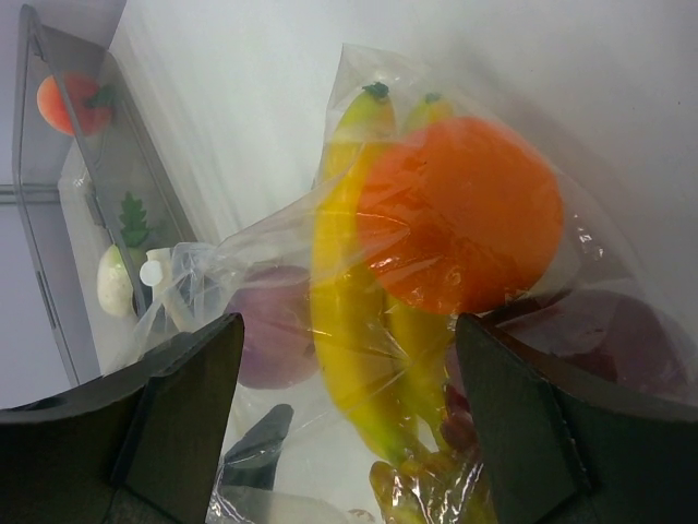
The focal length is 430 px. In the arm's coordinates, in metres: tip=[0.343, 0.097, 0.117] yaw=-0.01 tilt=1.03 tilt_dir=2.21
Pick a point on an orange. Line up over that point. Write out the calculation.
Orange: pixel (459, 213)
Spot straight below the gripper: (492, 285)
Offset right in the picture ≈ 0.022 m, ignoring height (the point only appears left of the landing spot because of the viewpoint)
Offset up in the picture ≈ 0.037 m
Picture right, in the arm's axes = (cos(yaw), sin(yaw)) = (cos(-0.01), sin(-0.01)) = (1.000, -0.010)
Picture up, in the arm's axes = (-sin(yaw), cos(yaw)) = (0.010, 1.000)
Move = offset right × picture right + offset up × picture up = 0.022 × (1.000, -0.010) + 0.037 × (0.010, 1.000) = (0.022, 0.037) m
Goal = tip + move = (0.343, 0.097) + (0.022, 0.037) = (0.365, 0.134) m
Length of the move = √(0.022² + 0.037²) = 0.043 m
Lined up before moving (within 0.02 m)? 0.043 ≥ 0.02, so no
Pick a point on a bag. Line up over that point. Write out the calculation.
Bag: pixel (434, 217)
Spot straight below the gripper: (492, 285)
Offset right in the picture ≈ 0.015 m, ignoring height (the point only appears left of the landing spot because of the viewpoint)
Offset up in the picture ≈ 0.036 m
Picture right, in the arm's axes = (cos(yaw), sin(yaw)) = (cos(-0.01), sin(-0.01)) = (1.000, -0.010)
Picture up, in the arm's axes = (-sin(yaw), cos(yaw)) = (0.010, 1.000)
Move = offset right × picture right + offset up × picture up = 0.015 × (1.000, -0.010) + 0.036 × (0.010, 1.000) = (0.015, 0.036) m
Goal = tip + move = (0.343, 0.097) + (0.015, 0.036) = (0.358, 0.133) m
Length of the move = √(0.015² + 0.036²) = 0.039 m
Lined up before moving (within 0.02 m)? 0.039 ≥ 0.02, so no
